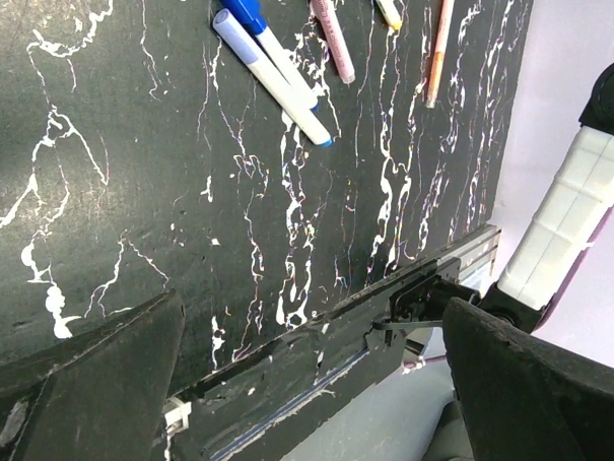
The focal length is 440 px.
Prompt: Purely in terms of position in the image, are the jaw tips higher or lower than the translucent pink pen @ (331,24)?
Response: lower

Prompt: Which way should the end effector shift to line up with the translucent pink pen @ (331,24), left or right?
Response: right

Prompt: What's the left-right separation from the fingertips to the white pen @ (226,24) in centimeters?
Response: 4.7 left

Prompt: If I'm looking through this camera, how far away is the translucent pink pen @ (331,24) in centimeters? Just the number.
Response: 29.7

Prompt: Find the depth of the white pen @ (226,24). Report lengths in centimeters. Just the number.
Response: 23.3

